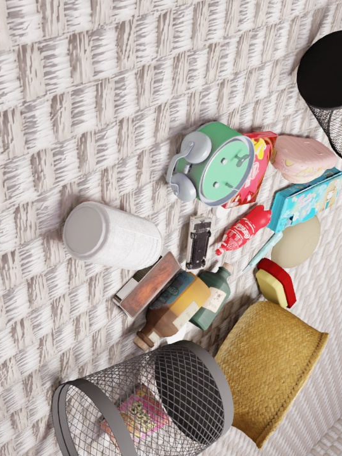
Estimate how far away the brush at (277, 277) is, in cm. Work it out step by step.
Opposite edges: (256, 267), (295, 302)
Real size across the line of sight: about 12.1 cm
Apparent size = sqrt((295 - 256)^2 + (302 - 267)^2) = 52 px
Focal length: about 580 px
Distance = focal length * real size / apparent size = 580 * 12.1 / 52 = 135.0 cm
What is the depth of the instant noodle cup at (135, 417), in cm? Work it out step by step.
Opposite edges: (109, 437), (158, 402)
Real size across the line of sight: about 11.9 cm
Apparent size = sqrt((158 - 109)^2 + (437 - 402)^2) = 60 px
Distance = focal length * real size / apparent size = 580 * 11.9 / 60 = 115.0 cm
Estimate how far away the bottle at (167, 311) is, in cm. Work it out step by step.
Opposite edges: (200, 278), (138, 347)
Real size across the line of sight: about 16.3 cm
Apparent size = sqrt((200 - 138)^2 + (347 - 278)^2) = 93 px
Distance = focal length * real size / apparent size = 580 * 16.3 / 93 = 101.7 cm
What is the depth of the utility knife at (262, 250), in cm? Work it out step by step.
Opposite edges: (280, 231), (244, 272)
Real size across the line of sight: about 11.8 cm
Apparent size = sqrt((280 - 244)^2 + (272 - 231)^2) = 55 px
Distance = focal length * real size / apparent size = 580 * 11.8 / 55 = 124.4 cm
